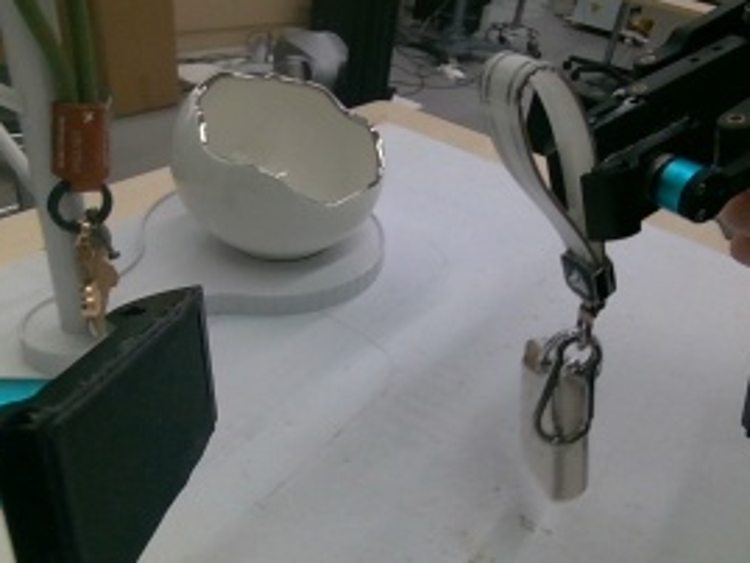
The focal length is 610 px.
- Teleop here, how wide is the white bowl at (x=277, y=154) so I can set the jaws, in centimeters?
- About 12.2cm
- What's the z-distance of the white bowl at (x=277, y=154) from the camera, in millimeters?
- About 435mm
